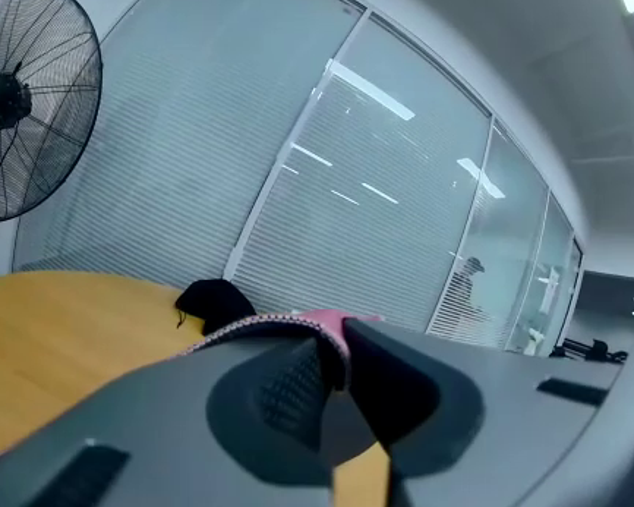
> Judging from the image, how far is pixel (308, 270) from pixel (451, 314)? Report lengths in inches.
36.8
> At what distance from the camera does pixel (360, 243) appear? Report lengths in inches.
37.8
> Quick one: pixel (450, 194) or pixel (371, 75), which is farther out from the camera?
pixel (450, 194)
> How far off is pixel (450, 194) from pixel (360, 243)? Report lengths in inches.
23.9
